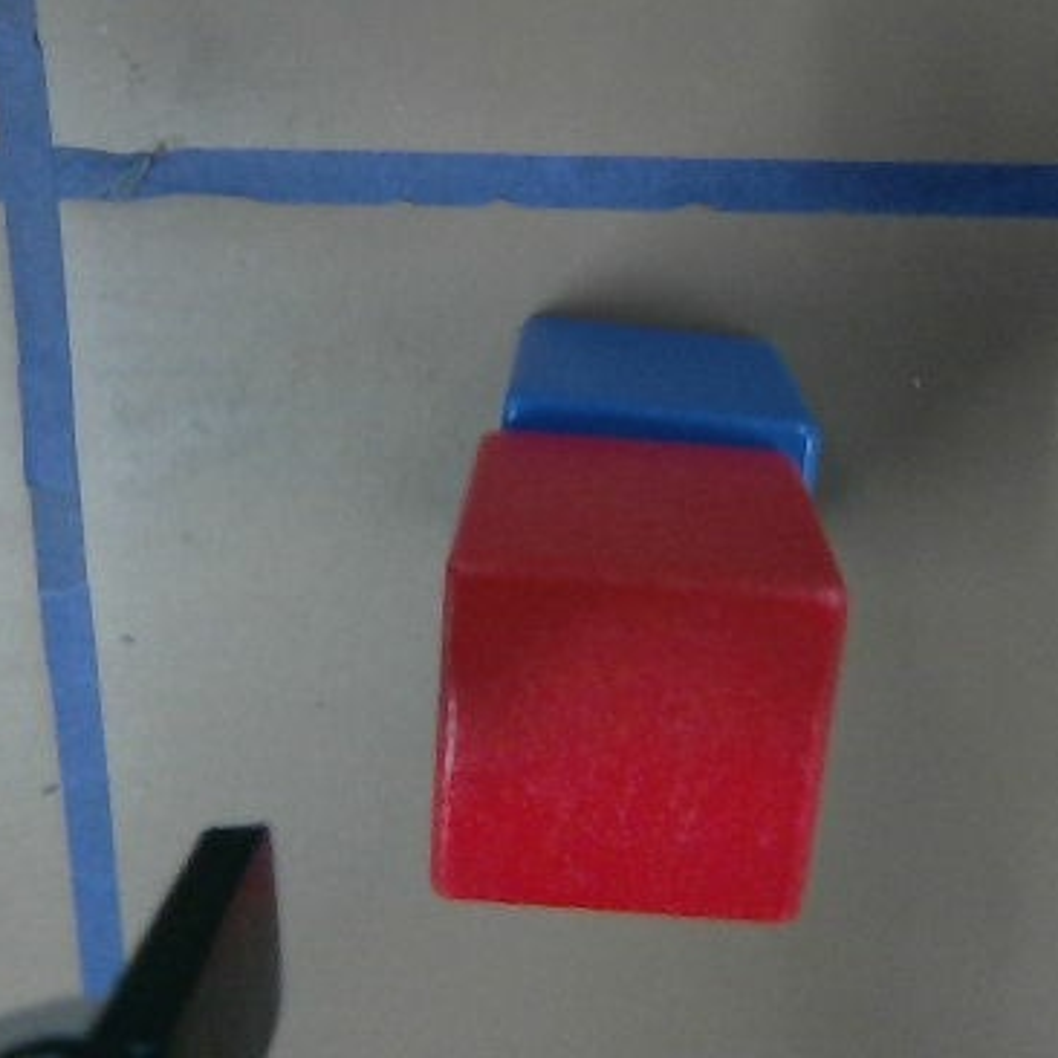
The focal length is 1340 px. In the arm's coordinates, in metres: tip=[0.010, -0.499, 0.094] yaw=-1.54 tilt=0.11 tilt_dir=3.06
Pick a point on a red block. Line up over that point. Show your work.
Red block: at (643, 637)
Where the gripper would land: (668, 795)
Gap right in the picture ≈ -0.003 m
Gap up in the picture ≈ 0.021 m
Picture right, in the arm's axes = (cos(yaw), sin(yaw)) = (cos(-1.54), sin(-1.54)) = (0.031, -1.000)
Picture up, in the arm's axes = (-sin(yaw), cos(yaw)) = (1.000, 0.031)
Move = gap right · picture right + gap up · picture up = -0.003 · (0.031, -1.000) + 0.021 · (1.000, 0.031) = (0.021, 0.004) m
Target = tip + move = (0.010, -0.499) + (0.021, 0.004) = (0.031, -0.495) m
Distance to move = √(0.021² + 0.004²) = 0.021 m
Already lined up (within 0.02 m)? 0.021 ≥ 0.02, so no
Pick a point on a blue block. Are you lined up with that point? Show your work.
Blue block: at (585, 377)
Where the gripper would land: (668, 795)
Gap right in the picture ≈ -0.011 m
Gap up in the picture ≈ 0.040 m
Picture right, in the arm's axes = (cos(yaw), sin(yaw)) = (cos(-1.54), sin(-1.54)) = (0.031, -1.000)
Picture up, in the arm's axes = (-sin(yaw), cos(yaw)) = (1.000, 0.031)
Move = gap right · picture right + gap up · picture up = -0.011 · (0.031, -1.000) + 0.040 · (1.000, 0.031) = (0.040, 0.012) m
Target = tip + move = (0.010, -0.499) + (0.040, 0.012) = (0.050, -0.487) m
Distance to move = √(0.040² + 0.012²) = 0.042 m
Lined up (within 0.02 m)? 0.042 ≥ 0.02, so no
